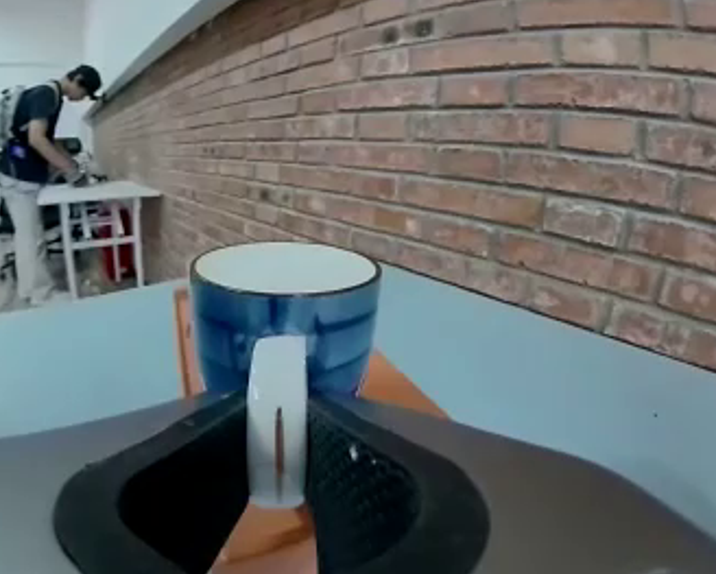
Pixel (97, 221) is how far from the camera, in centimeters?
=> 137.4 centimeters, roughly.
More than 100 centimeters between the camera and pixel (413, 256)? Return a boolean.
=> False
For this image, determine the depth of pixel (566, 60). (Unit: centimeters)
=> It's 37.4 centimeters away.
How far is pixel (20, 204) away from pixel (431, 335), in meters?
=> 2.356 meters or so.
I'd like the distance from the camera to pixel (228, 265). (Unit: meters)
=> It's roughly 0.137 meters from the lens.
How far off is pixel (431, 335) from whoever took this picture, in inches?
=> Maybe 16.9 inches.
